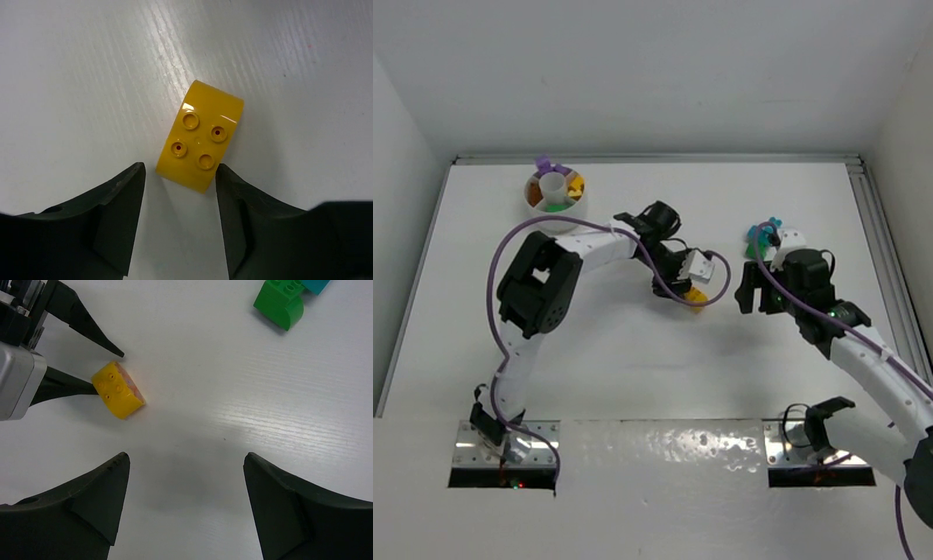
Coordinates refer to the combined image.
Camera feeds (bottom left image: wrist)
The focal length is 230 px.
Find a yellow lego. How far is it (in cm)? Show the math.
Pixel: (118, 391)
Endpoints: (101, 369), (133, 412)
Size in the image = sqrt((133 - 101)**2 + (412 - 369)**2) = 54 px
Actual size ~ 6.0 cm
Distance from the camera = focal length * actual size / size in the image = 230 * 6.0 / 54 = 25.6 cm
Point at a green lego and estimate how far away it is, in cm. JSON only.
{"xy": [280, 302], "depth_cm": 22.5}
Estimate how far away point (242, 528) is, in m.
0.250
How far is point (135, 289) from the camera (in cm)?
28.6
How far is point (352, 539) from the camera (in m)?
0.054
